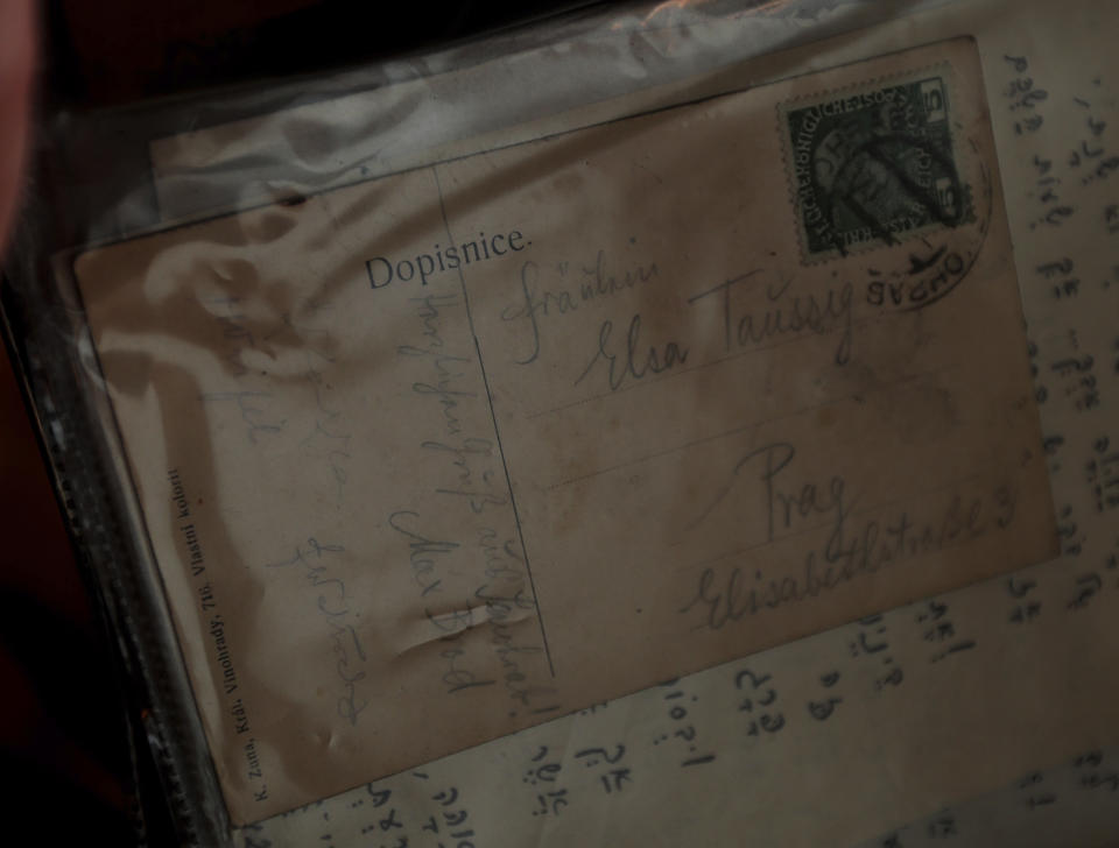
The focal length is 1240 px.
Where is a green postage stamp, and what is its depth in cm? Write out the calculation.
Pixel: (872, 164)
Edges: (797, 220), (949, 108)
Size in pixels = sqrt((949 - 797)^2 + (220 - 108)^2) = 189 px
Real size: about 2.9 cm
Distance = focal length * real size / size in pixels = 1240 * 2.9 / 189 = 19.0 cm
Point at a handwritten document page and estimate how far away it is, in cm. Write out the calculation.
Pixel: (574, 417)
Edges: (161, 550), (1014, 270)
Size in pixels = sqrt((1014 - 161)^2 + (550 - 270)^2) = 898 px
Real size: about 13.6 cm
Distance = focal length * real size / size in pixels = 1240 * 13.6 / 898 = 18.8 cm
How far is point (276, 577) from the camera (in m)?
0.18
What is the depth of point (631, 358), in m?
0.19
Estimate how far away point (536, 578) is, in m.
0.19
